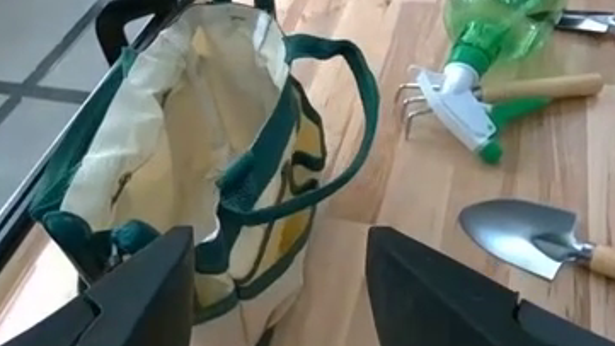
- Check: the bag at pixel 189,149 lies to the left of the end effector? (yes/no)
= yes
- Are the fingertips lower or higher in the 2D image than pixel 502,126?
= lower
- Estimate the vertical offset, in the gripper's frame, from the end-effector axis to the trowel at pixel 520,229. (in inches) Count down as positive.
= 4.2
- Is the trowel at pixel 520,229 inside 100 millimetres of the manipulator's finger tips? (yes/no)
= no
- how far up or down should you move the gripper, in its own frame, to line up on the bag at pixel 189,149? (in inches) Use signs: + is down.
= 2.8
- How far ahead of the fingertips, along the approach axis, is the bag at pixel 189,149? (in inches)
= 11.3
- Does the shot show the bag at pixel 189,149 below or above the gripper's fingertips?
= above
